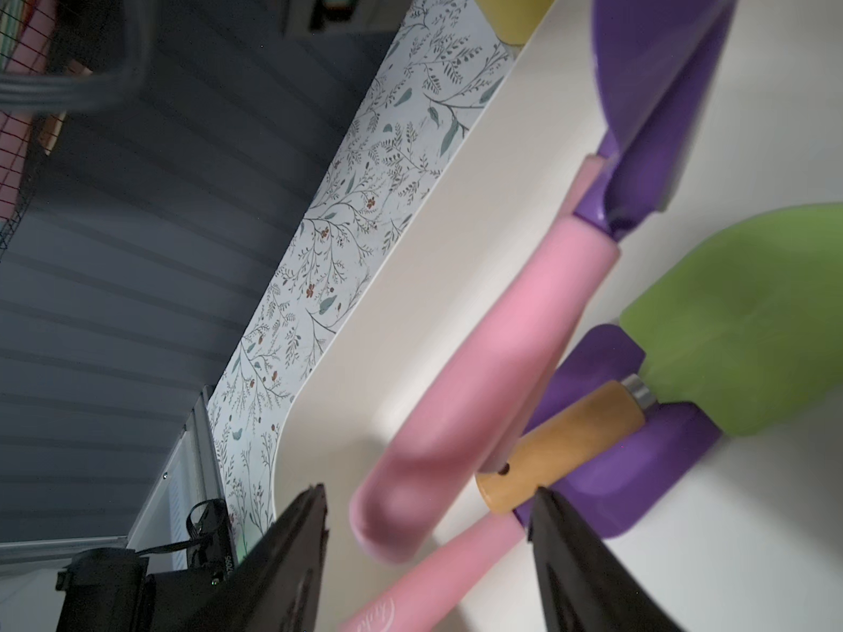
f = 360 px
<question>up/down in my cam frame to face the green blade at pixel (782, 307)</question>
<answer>up</answer>
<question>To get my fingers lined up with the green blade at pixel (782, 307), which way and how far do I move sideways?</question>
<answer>right: 138 millimeters</answer>
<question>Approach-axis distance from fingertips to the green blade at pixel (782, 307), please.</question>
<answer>66 millimeters</answer>
